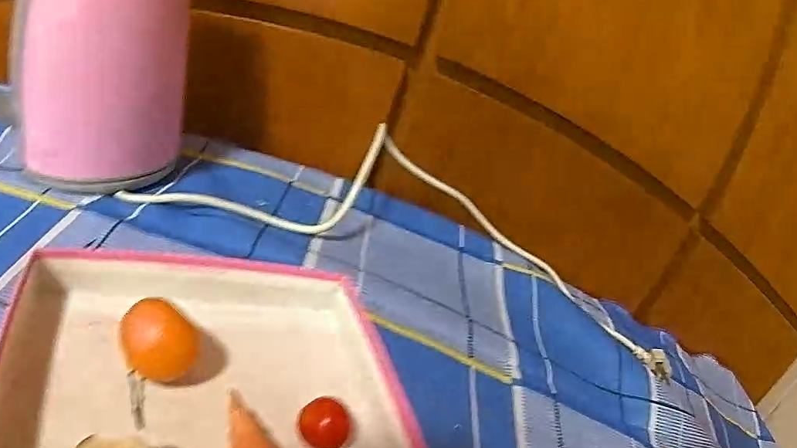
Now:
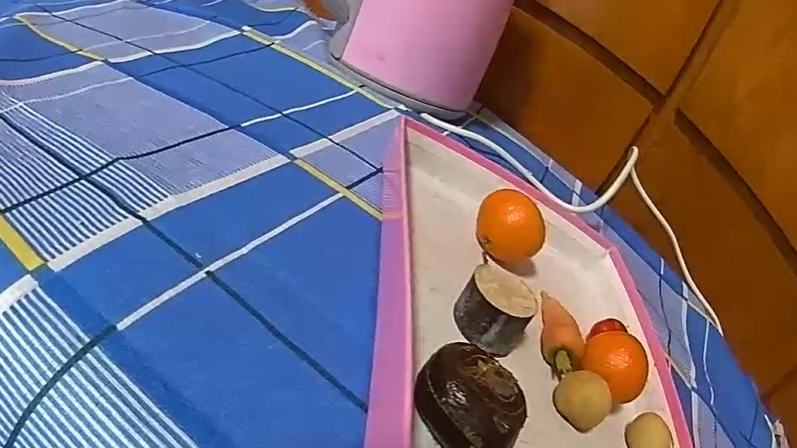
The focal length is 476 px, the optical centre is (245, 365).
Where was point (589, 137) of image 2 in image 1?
[341, 123]
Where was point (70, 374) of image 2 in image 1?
out of view
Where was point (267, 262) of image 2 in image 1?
out of view
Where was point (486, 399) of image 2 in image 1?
out of view
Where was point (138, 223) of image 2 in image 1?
out of view
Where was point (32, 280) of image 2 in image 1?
out of view
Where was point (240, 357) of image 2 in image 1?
out of view
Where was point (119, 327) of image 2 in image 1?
out of view
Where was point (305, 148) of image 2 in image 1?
out of view
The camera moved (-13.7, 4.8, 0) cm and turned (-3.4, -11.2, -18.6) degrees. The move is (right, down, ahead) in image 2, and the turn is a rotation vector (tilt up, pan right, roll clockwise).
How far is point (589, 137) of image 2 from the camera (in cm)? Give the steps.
Match in image 1: (341, 123)
Lens distortion: too large to triangulate
Depth by eye ≈ 39.5 cm
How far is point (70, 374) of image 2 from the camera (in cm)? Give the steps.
Match in image 1: out of view, so can't triangulate
Depth by eye ≈ 14.2 cm
